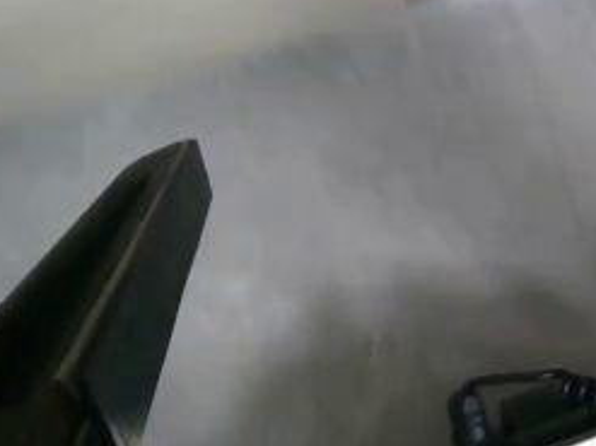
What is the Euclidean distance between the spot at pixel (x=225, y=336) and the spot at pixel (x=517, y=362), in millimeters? about 277 millimeters
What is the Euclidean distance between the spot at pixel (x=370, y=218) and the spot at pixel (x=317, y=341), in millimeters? about 126 millimeters
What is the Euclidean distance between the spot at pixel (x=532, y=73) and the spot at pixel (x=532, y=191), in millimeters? about 118 millimeters
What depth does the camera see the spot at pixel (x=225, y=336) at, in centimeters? about 74.5 centimeters
